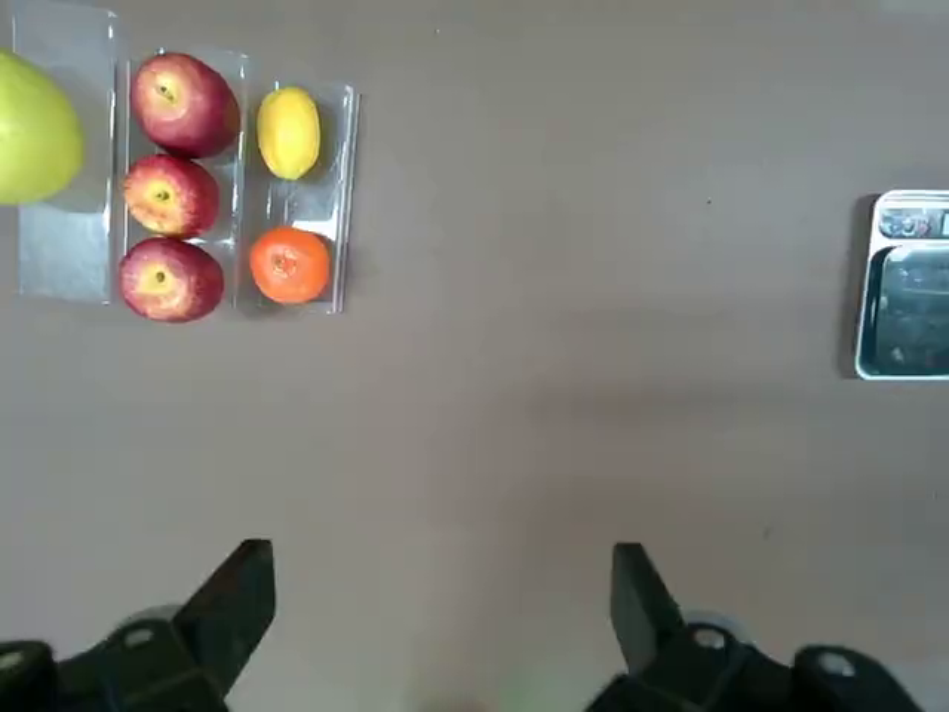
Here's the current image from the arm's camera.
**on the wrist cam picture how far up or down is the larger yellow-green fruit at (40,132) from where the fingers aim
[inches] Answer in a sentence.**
The vertical component of the larger yellow-green fruit at (40,132)'s offset from the gripper axis, in the wrist image, is 7.2 inches up.

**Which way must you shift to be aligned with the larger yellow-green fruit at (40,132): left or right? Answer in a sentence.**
With respect to the fingers, the larger yellow-green fruit at (40,132) is located on the left.

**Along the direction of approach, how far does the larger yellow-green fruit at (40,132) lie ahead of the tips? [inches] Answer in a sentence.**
The approach-axis offset between the TCP and the larger yellow-green fruit at (40,132) is 10.7 inches.

